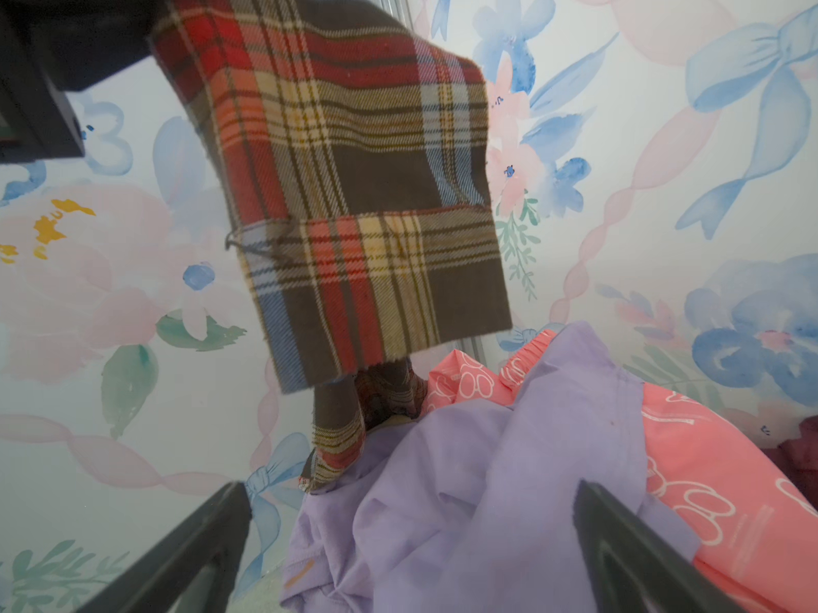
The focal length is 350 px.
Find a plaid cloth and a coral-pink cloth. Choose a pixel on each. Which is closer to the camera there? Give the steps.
Plaid cloth: pixel (337, 115), depth: about 12.9 cm
Coral-pink cloth: pixel (772, 556), depth: about 19.0 cm
Depths: 12.9 < 19.0
Closer: plaid cloth
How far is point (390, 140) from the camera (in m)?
0.14
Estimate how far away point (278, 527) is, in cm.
46.8
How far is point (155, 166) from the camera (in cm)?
35.4
